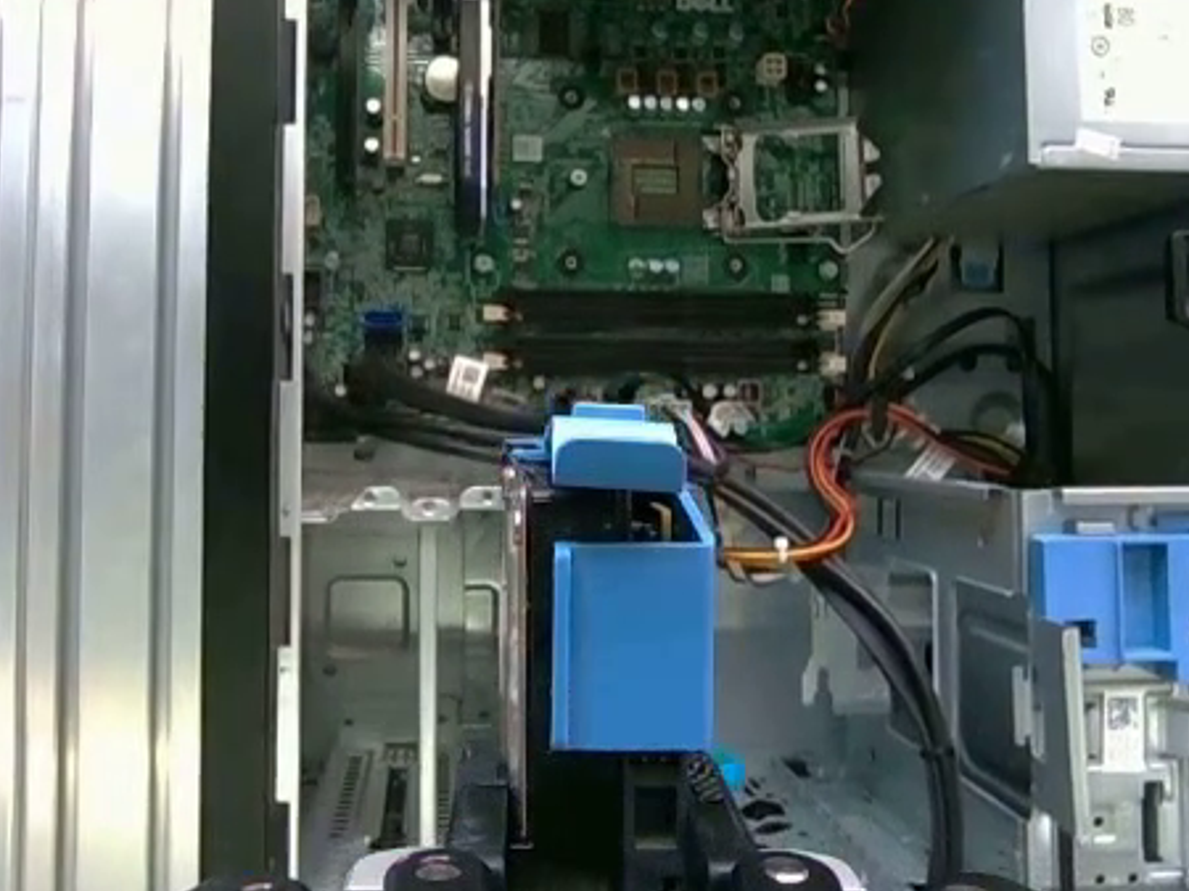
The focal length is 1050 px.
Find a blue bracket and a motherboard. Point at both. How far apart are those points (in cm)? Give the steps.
Blue bracket: at (1171, 601), depth ≈ 32.1 cm
Motherboard: at (590, 175), depth ≈ 46.8 cm
Gap across the image ≈ 23.5 cm
Depth gap = 46.8 − 32.1 = 14.7 cm
Straight-line distance = √(gap across the image² + depth gap²) = √(23.5² + 14.7²) = 27.7 cm
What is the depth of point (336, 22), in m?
0.458
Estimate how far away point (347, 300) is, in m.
0.454
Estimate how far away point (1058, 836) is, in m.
0.325
